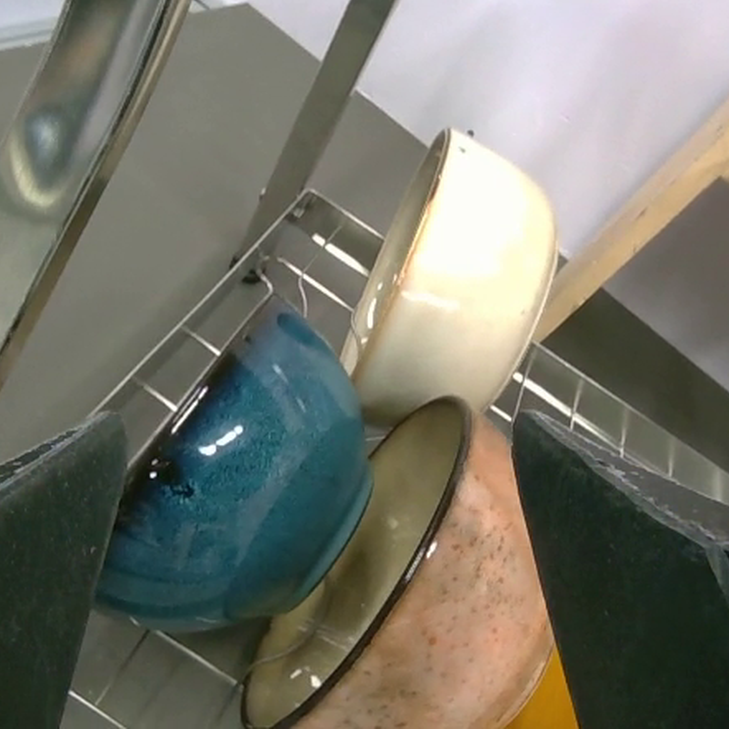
The lateral offset of the cream-white bowl at (451, 307) from the gripper fingertips is 5 centimetres to the right.
The forward offset of the cream-white bowl at (451, 307) from the gripper's fingertips along the gripper's axis is 8 centimetres.
Horizontally, the pinkish-brown bowl at (424, 630) is offset from the gripper to the right.
The depth of the pinkish-brown bowl at (424, 630) is 17 centimetres.
